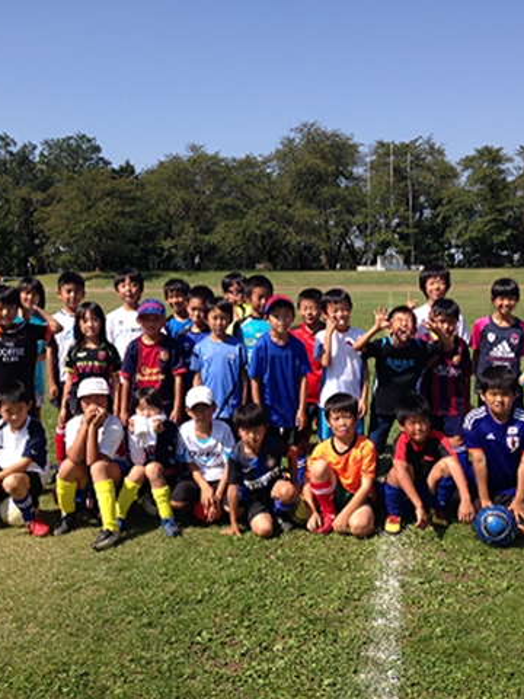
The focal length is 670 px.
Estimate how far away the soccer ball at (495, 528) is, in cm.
447.7
